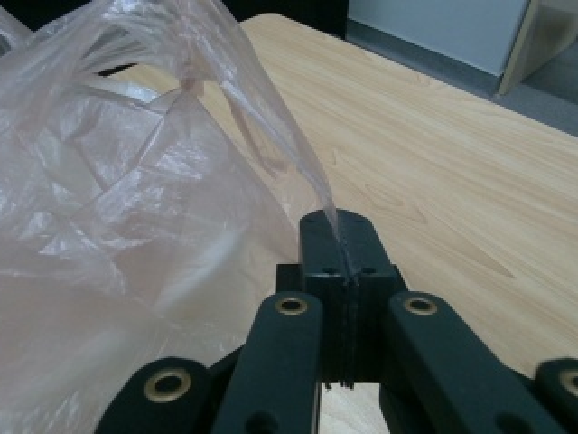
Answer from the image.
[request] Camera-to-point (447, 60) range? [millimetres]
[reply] 1523 millimeters
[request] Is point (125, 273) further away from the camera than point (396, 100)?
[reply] No
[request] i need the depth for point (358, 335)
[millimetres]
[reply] 81 millimeters
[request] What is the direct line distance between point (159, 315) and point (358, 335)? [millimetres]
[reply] 167 millimeters
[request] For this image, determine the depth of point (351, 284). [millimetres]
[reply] 82 millimeters
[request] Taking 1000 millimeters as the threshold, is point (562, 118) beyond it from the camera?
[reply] Yes
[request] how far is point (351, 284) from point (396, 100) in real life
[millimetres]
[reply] 381 millimeters
